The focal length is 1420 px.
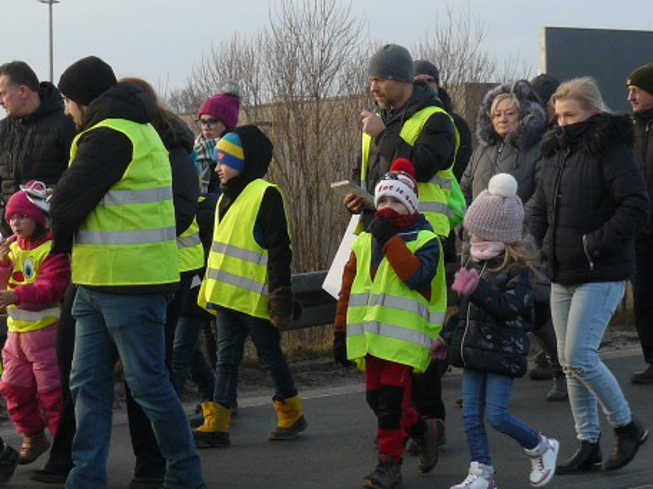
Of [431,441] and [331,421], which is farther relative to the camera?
[331,421]

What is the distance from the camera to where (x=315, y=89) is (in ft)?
50.5

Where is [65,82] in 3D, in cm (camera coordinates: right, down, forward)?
(-120, -75, 646)

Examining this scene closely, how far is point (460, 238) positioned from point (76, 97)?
198 inches

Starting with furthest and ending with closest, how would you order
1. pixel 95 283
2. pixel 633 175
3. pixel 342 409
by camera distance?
pixel 342 409
pixel 633 175
pixel 95 283

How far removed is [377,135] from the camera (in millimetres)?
7753

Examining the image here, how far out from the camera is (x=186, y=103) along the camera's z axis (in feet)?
76.4

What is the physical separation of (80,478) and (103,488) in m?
0.11

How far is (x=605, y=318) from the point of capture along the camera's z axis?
7.11m

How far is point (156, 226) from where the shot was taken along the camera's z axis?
6173 mm

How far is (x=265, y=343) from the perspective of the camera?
317 inches

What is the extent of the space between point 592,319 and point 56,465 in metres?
2.73

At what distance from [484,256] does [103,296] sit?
1.74 m

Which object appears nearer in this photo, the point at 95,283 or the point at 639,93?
the point at 95,283

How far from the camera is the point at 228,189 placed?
8.17 meters

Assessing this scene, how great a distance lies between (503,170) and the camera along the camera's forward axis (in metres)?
9.83

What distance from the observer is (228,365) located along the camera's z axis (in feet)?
26.2

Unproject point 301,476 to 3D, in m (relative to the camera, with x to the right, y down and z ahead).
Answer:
(-0.12, 1.14, 7.00)

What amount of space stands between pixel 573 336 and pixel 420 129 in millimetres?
1343

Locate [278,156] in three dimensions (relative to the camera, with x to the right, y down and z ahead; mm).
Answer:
(-479, -877, 14137)

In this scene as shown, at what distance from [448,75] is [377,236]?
13.4m

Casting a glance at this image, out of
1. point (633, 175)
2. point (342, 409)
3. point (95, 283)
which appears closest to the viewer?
point (95, 283)

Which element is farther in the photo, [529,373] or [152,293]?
[529,373]
